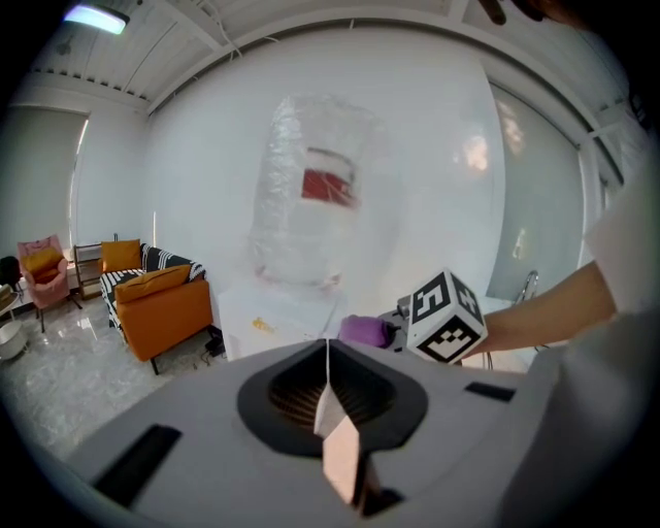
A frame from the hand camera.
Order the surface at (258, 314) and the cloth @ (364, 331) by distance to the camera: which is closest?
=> The cloth @ (364, 331)
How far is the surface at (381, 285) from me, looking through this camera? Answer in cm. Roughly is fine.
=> Approx. 76 centimeters
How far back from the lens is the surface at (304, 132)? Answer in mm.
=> Approx. 258 millimeters
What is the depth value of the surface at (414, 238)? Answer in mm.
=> Approx. 684 millimeters
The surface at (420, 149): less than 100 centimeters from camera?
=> Yes
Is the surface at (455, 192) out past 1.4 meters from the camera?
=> No
